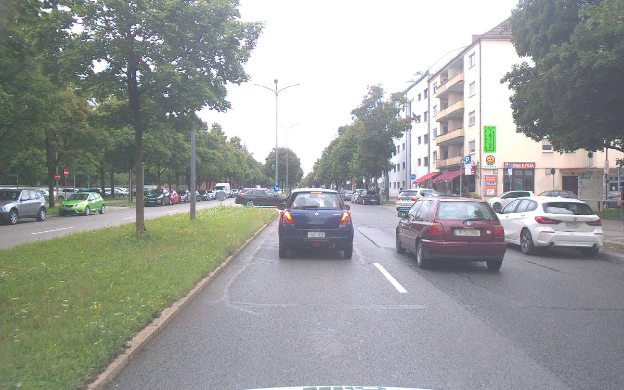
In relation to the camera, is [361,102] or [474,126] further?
[361,102]

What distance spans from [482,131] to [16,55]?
156 feet

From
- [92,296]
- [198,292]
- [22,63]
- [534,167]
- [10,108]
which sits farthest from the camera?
[534,167]

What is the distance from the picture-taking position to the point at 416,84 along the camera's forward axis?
246 ft

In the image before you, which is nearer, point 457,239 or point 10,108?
point 457,239

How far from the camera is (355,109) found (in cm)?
5402

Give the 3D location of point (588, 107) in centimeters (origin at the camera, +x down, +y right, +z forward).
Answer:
(-313, 1057, 2048)

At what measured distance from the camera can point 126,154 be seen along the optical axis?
51.2 meters

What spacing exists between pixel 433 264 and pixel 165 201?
44.6 m

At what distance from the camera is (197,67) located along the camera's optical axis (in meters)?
11.6

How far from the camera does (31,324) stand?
4880 millimetres

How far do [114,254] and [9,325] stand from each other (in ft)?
17.2

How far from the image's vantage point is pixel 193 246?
1092 cm

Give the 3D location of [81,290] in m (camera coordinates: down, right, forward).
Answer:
(1.15, -2.89, 6.43)

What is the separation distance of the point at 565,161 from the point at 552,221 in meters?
40.8

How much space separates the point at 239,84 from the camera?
1382cm

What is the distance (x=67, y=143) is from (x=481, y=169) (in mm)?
35502

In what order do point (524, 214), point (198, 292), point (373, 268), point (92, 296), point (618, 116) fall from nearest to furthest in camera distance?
point (92, 296), point (198, 292), point (373, 268), point (524, 214), point (618, 116)

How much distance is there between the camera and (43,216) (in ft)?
90.3

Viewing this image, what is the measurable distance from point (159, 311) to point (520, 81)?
26598mm

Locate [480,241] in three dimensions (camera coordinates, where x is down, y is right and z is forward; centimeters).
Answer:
(85, 291, 938)

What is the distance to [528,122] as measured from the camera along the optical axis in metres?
27.2

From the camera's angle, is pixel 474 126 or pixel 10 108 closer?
pixel 10 108
